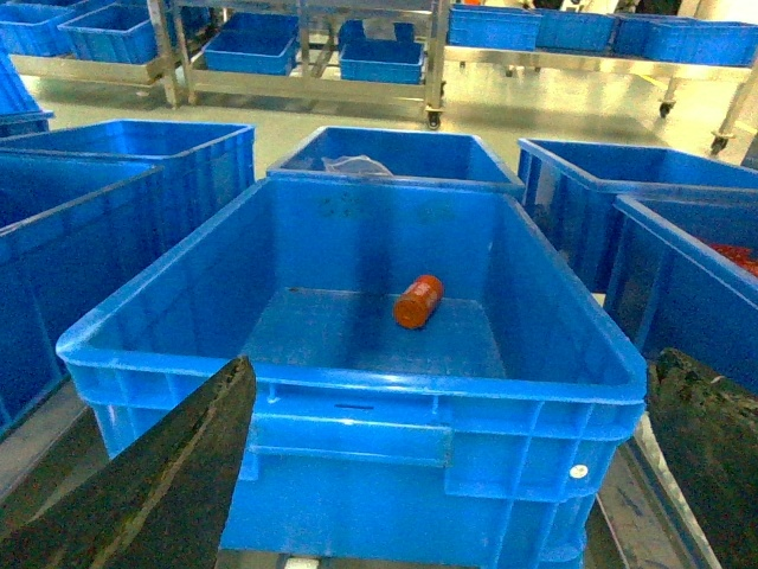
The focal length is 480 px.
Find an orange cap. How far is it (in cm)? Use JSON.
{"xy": [417, 302], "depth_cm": 58.7}
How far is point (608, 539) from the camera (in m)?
0.36
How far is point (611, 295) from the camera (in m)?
0.66
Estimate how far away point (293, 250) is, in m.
0.67
